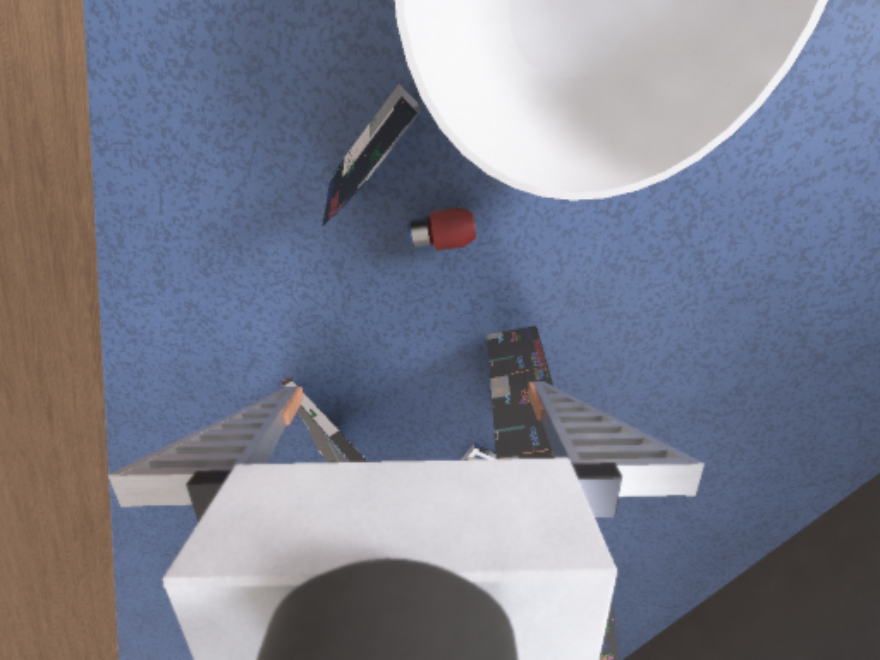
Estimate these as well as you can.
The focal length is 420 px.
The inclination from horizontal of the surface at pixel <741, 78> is 74 deg.
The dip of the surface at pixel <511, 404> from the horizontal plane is 90 deg.
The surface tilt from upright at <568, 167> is 23 deg.
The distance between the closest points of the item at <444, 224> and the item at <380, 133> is 3 cm.
